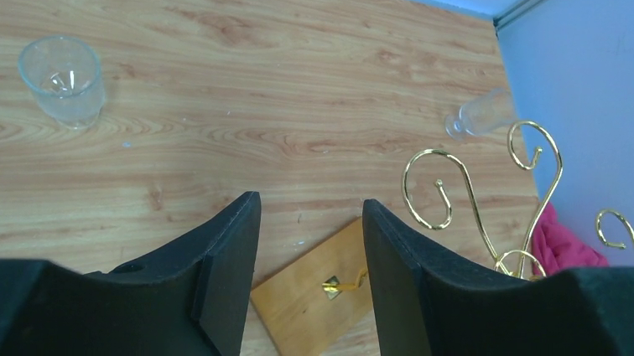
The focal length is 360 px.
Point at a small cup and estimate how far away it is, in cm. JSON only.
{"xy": [59, 64], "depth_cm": 38.3}
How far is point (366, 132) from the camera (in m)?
0.636
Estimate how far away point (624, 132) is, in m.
0.712
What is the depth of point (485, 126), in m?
0.679
